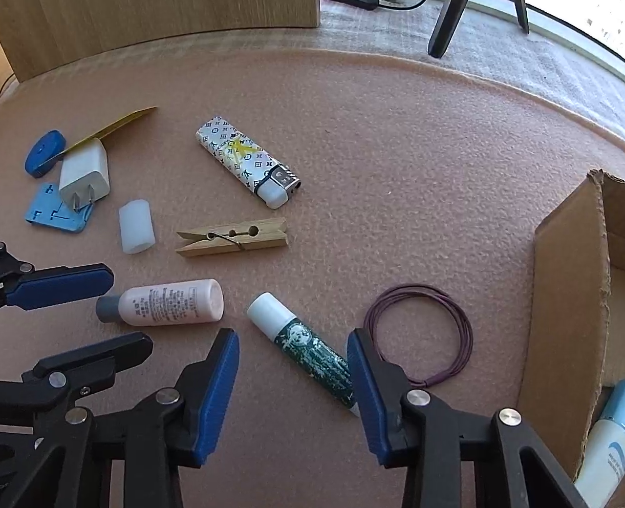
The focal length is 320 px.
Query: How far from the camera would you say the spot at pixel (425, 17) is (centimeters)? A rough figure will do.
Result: Depth: 25cm.
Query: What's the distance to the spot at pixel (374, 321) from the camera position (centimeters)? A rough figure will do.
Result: 14cm, roughly.
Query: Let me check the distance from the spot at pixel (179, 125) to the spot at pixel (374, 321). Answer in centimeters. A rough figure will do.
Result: Close to 19cm.
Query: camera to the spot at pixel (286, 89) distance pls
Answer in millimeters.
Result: Close to 207mm.
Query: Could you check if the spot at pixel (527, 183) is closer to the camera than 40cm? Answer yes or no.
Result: Yes.
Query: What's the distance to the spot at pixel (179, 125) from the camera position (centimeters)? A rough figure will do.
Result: The spot at pixel (179, 125) sits about 20cm away.
